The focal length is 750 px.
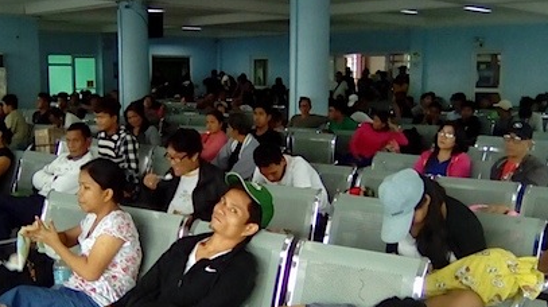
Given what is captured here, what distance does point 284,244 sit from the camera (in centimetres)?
264

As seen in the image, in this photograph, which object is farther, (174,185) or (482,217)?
(174,185)

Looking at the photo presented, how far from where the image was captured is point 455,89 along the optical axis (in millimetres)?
18371

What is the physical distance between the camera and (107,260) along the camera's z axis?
9.40ft

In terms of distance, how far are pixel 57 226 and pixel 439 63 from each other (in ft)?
52.7

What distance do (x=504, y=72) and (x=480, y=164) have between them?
43.2 ft

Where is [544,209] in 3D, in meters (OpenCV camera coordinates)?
(1.32, 0.28, 3.74)

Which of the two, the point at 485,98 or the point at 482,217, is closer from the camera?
the point at 482,217

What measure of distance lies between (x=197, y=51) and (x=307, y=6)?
1442 centimetres

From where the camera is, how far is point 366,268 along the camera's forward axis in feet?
8.15

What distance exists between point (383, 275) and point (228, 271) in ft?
1.72

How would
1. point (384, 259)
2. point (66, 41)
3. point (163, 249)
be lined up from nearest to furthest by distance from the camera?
point (384, 259) → point (163, 249) → point (66, 41)

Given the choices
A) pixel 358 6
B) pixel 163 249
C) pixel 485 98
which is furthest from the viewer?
pixel 485 98

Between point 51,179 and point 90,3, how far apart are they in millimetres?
8937

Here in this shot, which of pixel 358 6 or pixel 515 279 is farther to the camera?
pixel 358 6

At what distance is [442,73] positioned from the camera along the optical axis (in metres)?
18.6

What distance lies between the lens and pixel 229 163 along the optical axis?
5.60m

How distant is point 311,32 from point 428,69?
9649 millimetres

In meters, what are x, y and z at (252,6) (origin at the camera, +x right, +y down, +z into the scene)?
(-0.41, -2.79, 14.25)

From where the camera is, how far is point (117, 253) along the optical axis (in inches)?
116

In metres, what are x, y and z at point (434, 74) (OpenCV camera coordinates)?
(3.93, -1.93, 18.76)

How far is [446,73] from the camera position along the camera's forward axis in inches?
730

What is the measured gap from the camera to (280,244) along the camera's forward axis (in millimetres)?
2651
